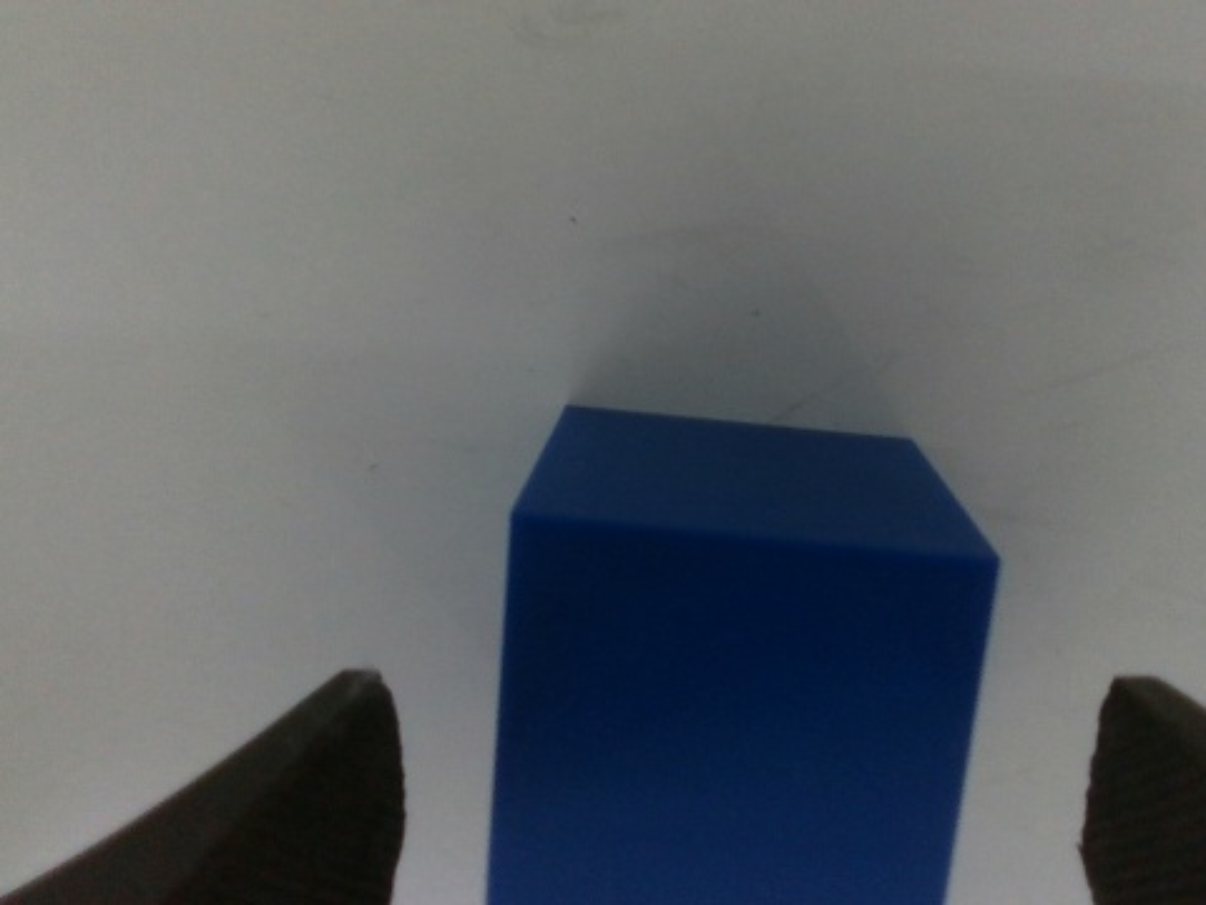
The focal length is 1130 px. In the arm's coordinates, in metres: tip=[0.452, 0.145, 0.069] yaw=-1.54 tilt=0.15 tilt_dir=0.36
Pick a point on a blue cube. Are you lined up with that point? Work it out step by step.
Blue cube: pixel (755, 564)
Where the gripper would land: (749, 750)
Gap right in the image ≈ 0.001 m
Gap up in the image ≈ 0.020 m
Image right, in the arm's axes = (cos(yaw), sin(yaw)) = (cos(-1.54), sin(-1.54)) = (0.031, -1.000)
Image up, in the arm's axes = (-sin(yaw), cos(yaw)) = (1.000, 0.031)
Move = gap right × image right + gap up × image up = 0.001 × (0.031, -1.000) + 0.020 × (1.000, 0.031) = (0.020, 0.000) m
New position = tip + move = (0.452, 0.145) + (0.020, 0.000) = (0.472, 0.145) m
Distance to move = √(0.020² + 0.000²) = 0.02000 m
Lined up (within 0.02 m)? 0.02000 ≥ 0.02, so no
